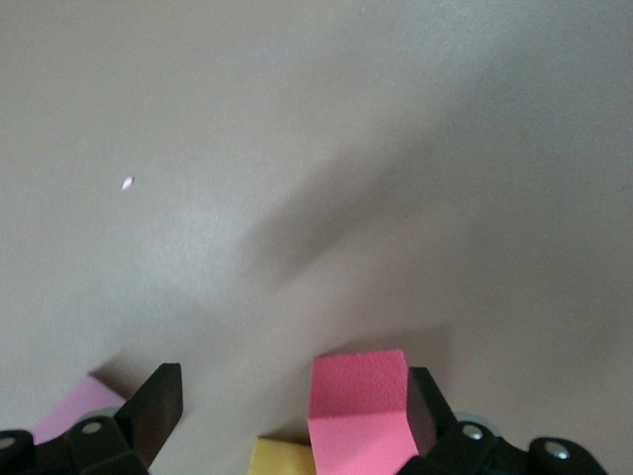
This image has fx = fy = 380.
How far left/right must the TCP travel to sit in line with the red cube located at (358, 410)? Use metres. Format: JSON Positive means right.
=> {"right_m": 0.031}
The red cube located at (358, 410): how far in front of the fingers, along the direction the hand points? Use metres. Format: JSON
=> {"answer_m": 0.036}
